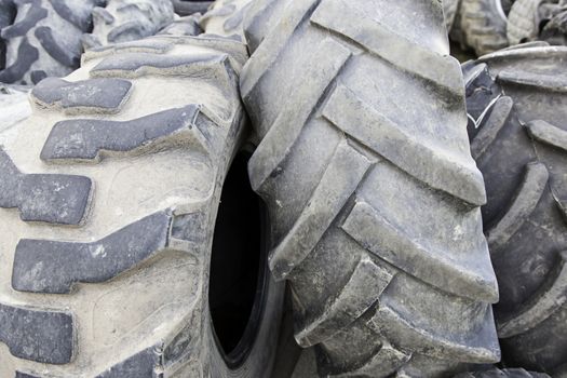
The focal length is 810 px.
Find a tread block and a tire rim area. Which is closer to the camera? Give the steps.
Tread block: pixel (119, 135), depth ≈ 130.6 cm
Tire rim area: pixel (239, 266), depth ≈ 191.3 cm
Depths: 130.6 < 191.3
Closer: tread block
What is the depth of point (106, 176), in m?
1.291
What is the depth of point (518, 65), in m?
1.787
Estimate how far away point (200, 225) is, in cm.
130.0
